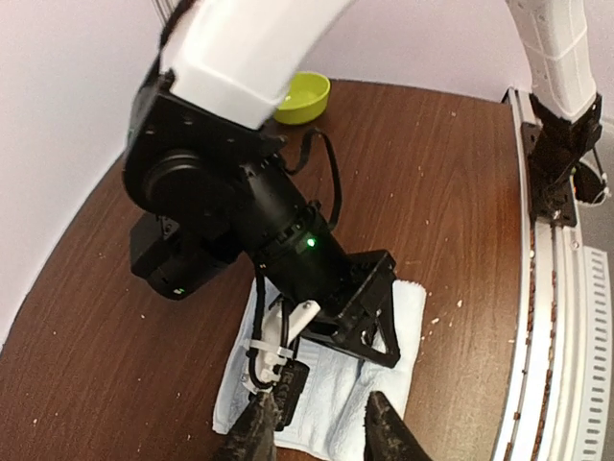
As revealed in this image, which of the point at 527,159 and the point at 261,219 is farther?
the point at 527,159

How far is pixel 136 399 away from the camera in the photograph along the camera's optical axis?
29.9 centimetres

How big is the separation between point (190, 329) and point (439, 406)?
27.4cm

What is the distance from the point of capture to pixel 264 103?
0.445 ft

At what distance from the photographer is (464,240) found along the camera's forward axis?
0.346 metres

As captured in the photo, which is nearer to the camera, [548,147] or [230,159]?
[230,159]

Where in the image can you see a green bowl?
[302, 96]

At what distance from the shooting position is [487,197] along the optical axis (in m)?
0.372

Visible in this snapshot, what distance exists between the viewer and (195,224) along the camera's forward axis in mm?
158

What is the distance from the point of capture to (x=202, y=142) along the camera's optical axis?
13.6cm

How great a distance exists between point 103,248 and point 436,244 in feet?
1.561

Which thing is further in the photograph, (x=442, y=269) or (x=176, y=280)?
(x=442, y=269)

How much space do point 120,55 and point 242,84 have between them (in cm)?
63.2

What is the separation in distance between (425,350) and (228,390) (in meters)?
0.198

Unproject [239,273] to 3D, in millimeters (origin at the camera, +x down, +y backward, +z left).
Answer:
(38, -369, 88)

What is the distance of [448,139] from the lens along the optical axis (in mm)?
438

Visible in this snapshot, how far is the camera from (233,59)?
117 millimetres

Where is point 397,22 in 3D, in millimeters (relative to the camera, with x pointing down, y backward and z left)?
(-396, -484, -151)
